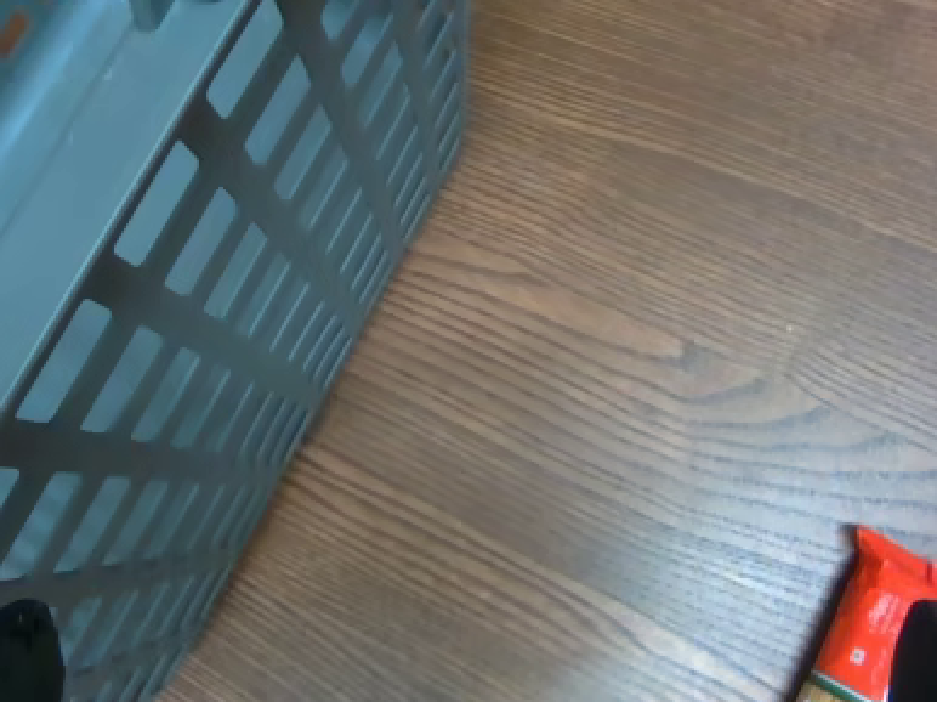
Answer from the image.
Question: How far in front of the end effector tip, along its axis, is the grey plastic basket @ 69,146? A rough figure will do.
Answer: 6cm

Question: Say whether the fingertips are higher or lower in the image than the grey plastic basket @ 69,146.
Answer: Lower

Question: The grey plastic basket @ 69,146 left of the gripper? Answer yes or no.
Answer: Yes

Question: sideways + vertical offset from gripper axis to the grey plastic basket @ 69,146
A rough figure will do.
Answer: Left: 7cm, then up: 5cm

